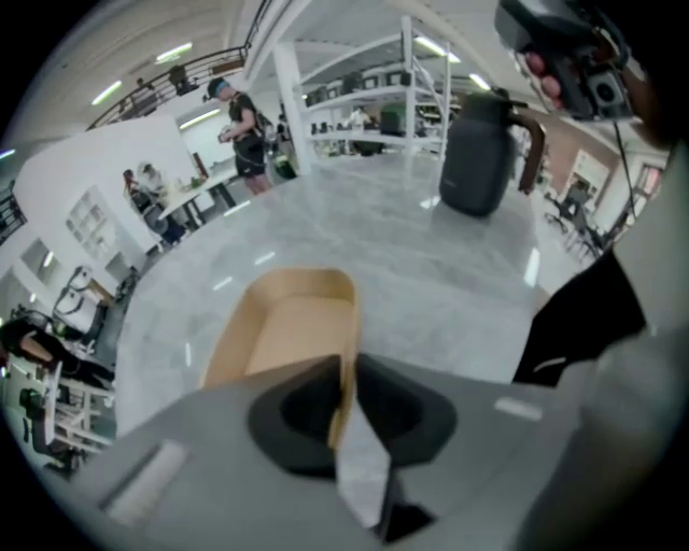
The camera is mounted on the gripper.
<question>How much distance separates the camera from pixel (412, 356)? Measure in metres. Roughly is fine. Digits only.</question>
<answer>0.12</answer>
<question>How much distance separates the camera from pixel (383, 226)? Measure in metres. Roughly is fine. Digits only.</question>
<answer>0.25</answer>
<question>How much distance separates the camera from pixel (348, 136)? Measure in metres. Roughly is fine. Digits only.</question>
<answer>1.36</answer>
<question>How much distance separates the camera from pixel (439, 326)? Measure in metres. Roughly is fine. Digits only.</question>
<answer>0.14</answer>
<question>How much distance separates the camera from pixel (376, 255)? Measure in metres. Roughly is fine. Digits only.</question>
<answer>0.21</answer>
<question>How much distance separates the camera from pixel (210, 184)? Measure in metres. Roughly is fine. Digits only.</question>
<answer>0.89</answer>
